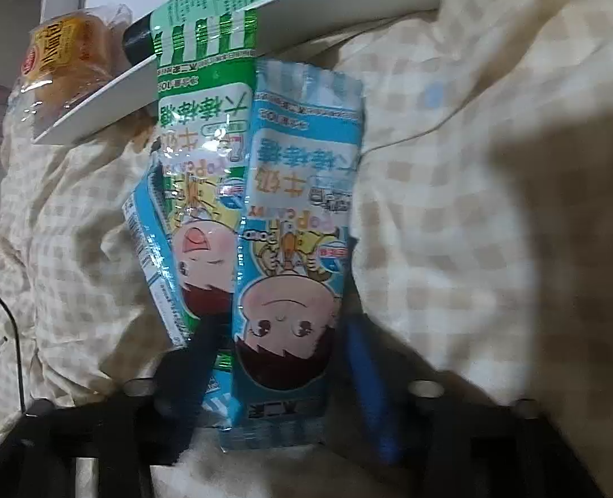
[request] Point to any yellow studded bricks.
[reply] Yellow studded bricks not found.
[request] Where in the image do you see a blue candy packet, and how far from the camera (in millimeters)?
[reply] (297,230), 107 mm
